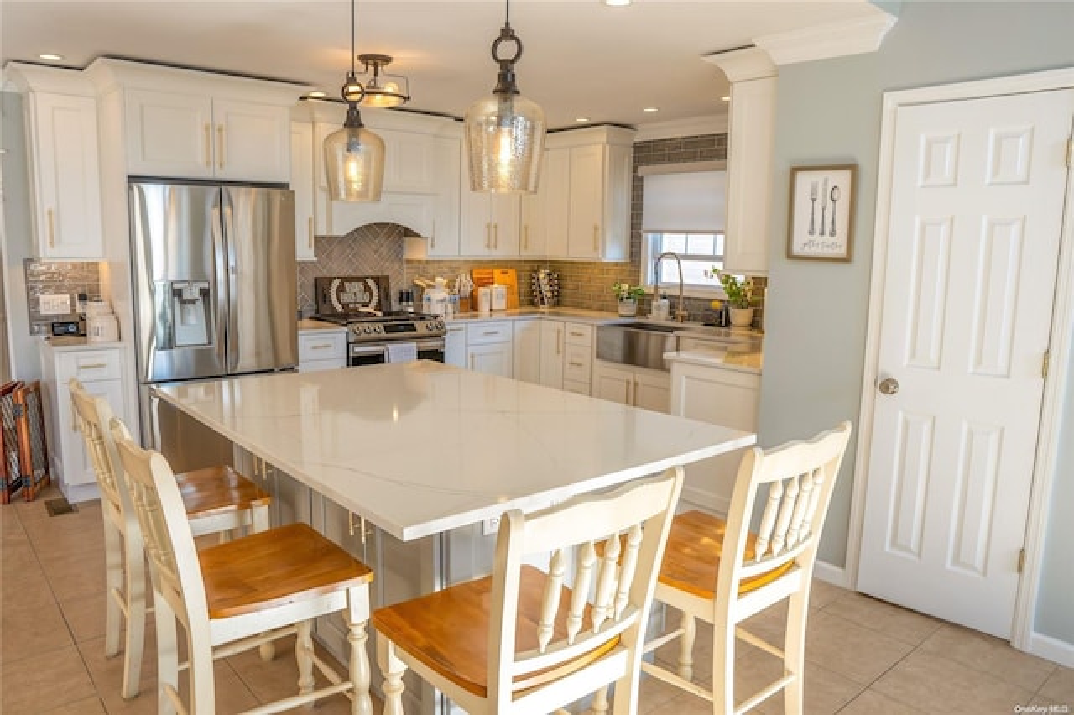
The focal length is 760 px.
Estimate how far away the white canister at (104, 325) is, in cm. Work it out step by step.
Endpoints: (85, 327), (119, 328)
Actual span ≈ 19.1 cm
Span in pixels = √((119 − 85)² + (328 − 327)²) = 34 px
Depth = focal length × actual span / span in pixels = 760 × 19.1 / 34 = 426.9 cm
